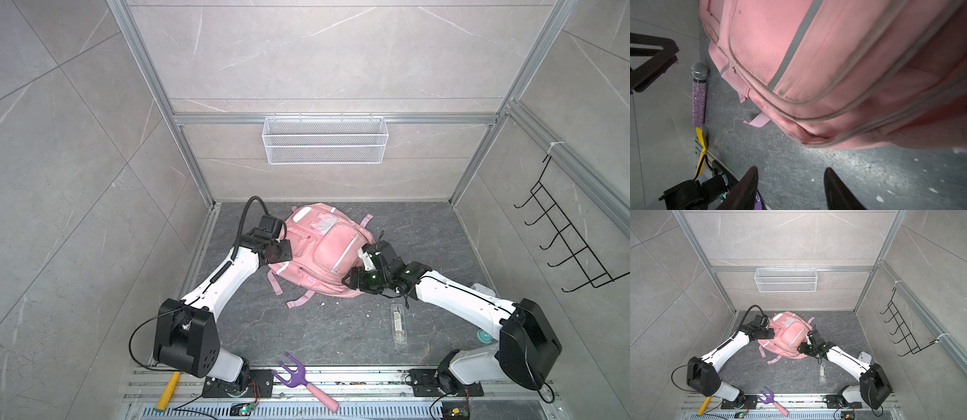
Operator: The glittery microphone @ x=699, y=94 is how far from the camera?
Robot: 442 mm
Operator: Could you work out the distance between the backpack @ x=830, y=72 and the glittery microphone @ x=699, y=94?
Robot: 510 mm
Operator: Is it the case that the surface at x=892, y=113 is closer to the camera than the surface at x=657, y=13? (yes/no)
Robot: yes
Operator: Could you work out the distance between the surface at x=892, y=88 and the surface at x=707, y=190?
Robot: 502 mm
